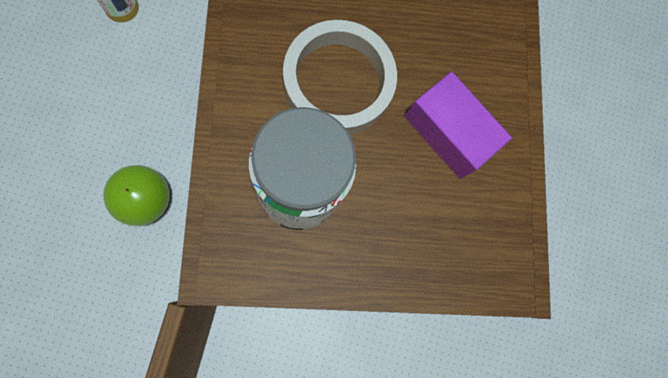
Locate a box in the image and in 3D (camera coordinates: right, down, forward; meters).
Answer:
[457, 126], at (0.101, -0.051, 0.385)

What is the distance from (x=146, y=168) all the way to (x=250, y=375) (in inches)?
10.79

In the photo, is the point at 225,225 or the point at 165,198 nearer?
the point at 225,225

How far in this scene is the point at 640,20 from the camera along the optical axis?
71.3cm

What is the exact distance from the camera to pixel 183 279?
37.8 cm

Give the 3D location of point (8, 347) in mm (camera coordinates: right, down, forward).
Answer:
(-377, 184, 544)

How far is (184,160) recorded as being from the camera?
0.604 meters

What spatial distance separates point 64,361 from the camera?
1.796 ft

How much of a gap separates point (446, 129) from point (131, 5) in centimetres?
46.2

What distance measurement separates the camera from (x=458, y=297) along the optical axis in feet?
1.307

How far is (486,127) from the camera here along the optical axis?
387 millimetres

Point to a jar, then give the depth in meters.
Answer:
(302, 167), 0.286 meters

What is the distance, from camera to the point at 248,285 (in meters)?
0.382

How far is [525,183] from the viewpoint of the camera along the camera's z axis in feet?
1.388

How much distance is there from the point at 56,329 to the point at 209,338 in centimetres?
17.7

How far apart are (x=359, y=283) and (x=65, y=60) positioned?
0.495 m

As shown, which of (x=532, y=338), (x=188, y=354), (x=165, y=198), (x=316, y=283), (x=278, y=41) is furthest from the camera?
(x=532, y=338)

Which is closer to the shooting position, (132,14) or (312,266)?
(312,266)

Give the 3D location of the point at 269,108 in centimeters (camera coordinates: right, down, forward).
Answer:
(-5.6, -7.1, 41.1)
